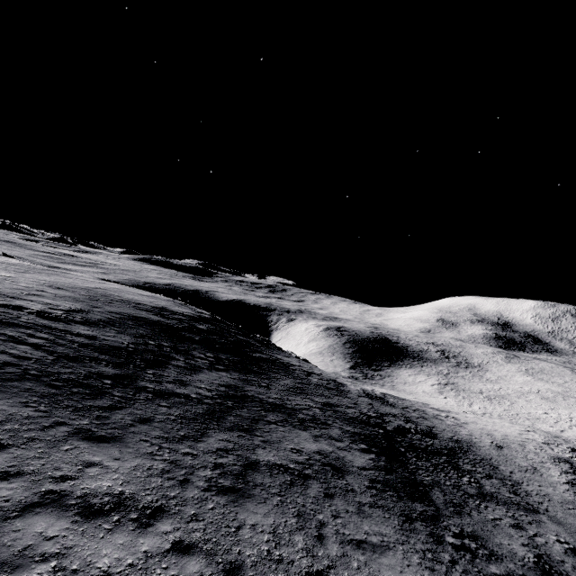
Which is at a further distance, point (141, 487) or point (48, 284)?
point (48, 284)

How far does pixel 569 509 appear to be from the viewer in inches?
677

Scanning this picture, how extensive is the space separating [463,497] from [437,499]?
2.51 metres

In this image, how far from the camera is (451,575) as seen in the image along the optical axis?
878 centimetres

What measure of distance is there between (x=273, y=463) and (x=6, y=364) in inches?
408

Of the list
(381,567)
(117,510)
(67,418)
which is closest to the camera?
(117,510)

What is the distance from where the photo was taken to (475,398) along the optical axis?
59062 mm

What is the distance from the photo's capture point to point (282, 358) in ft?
93.9

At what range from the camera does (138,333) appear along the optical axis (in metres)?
18.9

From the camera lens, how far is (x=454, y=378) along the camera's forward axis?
240ft

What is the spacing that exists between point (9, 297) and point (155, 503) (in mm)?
17349

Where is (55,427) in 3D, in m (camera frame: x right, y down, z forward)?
(-6.71, 4.01, 8.31)

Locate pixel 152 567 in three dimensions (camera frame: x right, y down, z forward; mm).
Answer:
(-2633, 5431, 5598)

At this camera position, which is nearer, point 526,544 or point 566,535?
point 526,544

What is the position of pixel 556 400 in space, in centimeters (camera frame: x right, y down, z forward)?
(5492, 2309, 5888)

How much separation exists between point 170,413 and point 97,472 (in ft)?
13.5

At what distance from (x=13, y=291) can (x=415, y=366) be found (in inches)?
3288

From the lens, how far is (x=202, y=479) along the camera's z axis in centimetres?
859

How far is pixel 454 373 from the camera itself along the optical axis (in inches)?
3068

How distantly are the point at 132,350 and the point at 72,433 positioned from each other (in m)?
8.11

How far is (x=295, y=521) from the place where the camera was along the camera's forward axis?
8.41 m

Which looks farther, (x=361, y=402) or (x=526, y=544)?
(x=361, y=402)

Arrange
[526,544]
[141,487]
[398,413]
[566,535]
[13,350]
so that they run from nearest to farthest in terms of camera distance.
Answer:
[141,487], [13,350], [526,544], [566,535], [398,413]
